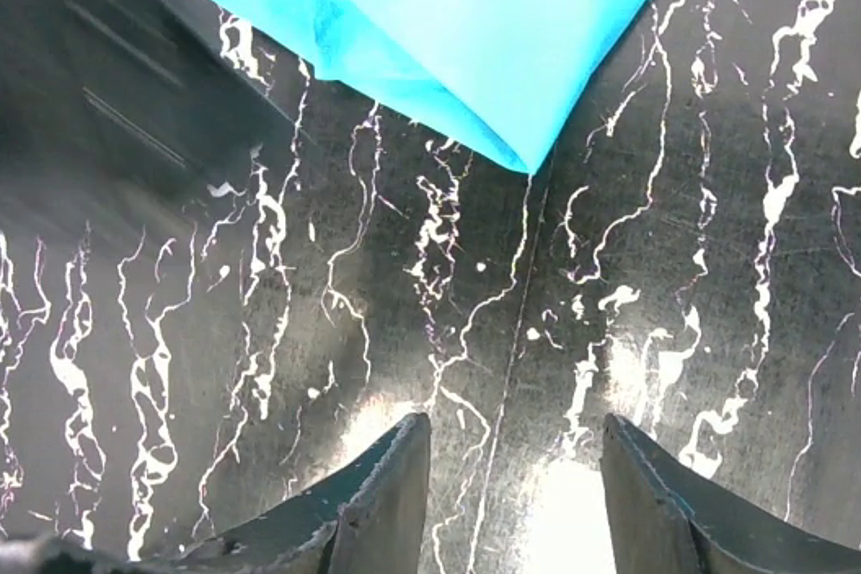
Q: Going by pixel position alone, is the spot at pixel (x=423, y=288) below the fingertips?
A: No.
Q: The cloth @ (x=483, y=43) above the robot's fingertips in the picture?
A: Yes.
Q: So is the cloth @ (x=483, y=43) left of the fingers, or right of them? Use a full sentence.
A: To bring the tool in line with the cloth, nudge it left.
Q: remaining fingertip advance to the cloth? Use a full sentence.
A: The cloth lies ahead of the gripper tips, along the gripper axis, by 24.3 centimetres.
